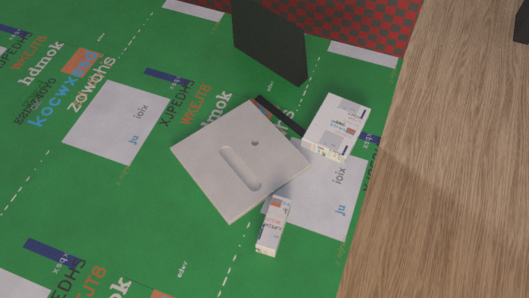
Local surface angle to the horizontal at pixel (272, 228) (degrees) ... 0
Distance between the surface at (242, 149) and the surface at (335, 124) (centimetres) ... 13.2
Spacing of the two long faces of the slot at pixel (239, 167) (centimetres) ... 1.8
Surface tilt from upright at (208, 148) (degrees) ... 90
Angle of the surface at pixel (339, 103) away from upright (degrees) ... 90
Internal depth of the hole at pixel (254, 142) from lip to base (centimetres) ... 0.6
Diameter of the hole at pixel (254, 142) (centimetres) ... 1.0
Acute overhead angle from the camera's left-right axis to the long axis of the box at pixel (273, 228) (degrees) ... 72
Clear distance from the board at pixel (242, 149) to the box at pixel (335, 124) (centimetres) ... 1.0
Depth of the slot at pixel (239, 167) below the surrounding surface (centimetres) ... 0.4
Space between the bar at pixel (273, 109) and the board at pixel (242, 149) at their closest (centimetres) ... 0.9
